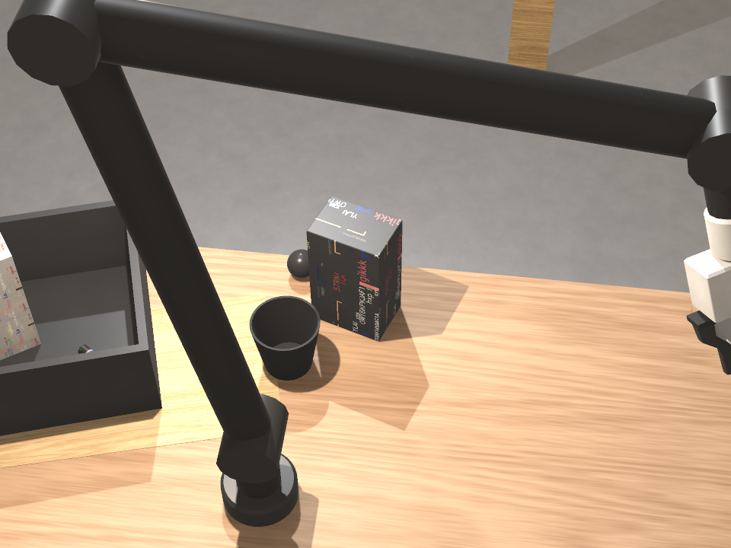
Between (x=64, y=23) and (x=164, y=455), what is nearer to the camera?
(x=64, y=23)

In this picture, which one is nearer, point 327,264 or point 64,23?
point 64,23

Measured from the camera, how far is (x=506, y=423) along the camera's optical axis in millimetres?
1518

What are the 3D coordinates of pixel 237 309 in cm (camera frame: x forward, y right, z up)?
(164.3, -17.1, -4.8)

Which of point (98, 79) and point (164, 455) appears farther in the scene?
point (164, 455)

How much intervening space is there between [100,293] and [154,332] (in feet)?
0.343

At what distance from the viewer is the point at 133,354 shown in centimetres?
144.8

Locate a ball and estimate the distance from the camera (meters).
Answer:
(298,263), 1.651 meters

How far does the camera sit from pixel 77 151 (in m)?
3.091

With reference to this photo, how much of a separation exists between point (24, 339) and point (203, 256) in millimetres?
273

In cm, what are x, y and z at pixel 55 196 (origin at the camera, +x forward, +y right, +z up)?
(298.6, -75.6, 18.9)

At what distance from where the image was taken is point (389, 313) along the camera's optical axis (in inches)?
63.21

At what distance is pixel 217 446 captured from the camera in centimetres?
150.0

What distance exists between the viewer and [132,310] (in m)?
1.639

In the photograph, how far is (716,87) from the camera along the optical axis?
105.0 centimetres

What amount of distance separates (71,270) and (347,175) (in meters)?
1.415

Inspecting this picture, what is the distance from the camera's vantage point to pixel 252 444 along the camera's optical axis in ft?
4.325

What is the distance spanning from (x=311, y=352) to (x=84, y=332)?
1.030 ft
